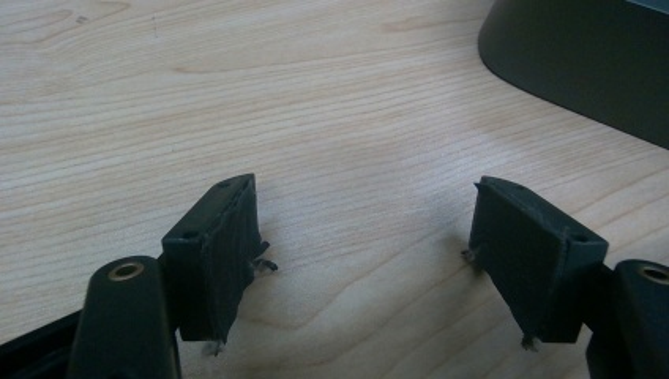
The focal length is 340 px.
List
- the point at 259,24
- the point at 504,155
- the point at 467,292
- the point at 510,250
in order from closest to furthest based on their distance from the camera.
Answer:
the point at 510,250
the point at 467,292
the point at 504,155
the point at 259,24

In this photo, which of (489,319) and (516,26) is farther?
(516,26)

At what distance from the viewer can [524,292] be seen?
74 millimetres

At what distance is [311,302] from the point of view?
9.7cm

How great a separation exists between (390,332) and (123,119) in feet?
0.390

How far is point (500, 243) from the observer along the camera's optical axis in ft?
0.267

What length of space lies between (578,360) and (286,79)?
131 millimetres

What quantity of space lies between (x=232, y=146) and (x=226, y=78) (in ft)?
0.111

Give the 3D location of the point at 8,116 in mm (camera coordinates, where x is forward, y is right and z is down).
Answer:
(126, -121, -27)

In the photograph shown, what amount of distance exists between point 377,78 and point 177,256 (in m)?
0.106

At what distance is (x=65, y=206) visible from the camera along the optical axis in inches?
4.31

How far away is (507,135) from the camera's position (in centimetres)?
12.5

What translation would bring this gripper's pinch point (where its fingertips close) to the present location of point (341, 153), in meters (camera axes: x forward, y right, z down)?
(0.007, -0.007, -0.020)

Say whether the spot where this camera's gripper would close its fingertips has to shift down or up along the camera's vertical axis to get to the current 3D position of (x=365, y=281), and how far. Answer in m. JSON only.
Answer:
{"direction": "down", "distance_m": 0.019}

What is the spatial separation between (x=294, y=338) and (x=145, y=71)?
11.9cm

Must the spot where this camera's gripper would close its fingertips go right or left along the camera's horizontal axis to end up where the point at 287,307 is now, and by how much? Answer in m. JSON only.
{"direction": "left", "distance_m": 0.023}

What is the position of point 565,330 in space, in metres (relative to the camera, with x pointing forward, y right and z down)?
(0.069, 0.047, 0.029)

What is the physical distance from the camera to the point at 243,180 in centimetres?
8.4

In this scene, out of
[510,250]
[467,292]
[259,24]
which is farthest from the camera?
[259,24]

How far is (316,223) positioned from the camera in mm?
108

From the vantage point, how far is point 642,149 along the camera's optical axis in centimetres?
12.4

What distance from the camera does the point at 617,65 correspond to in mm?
111

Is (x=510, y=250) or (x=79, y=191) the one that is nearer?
(x=510, y=250)

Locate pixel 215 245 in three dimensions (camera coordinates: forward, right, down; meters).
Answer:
(0.064, -0.022, 0.010)

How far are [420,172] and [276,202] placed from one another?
0.049m

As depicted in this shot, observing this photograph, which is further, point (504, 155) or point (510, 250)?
point (504, 155)

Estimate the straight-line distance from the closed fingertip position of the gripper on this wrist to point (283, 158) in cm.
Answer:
3.3
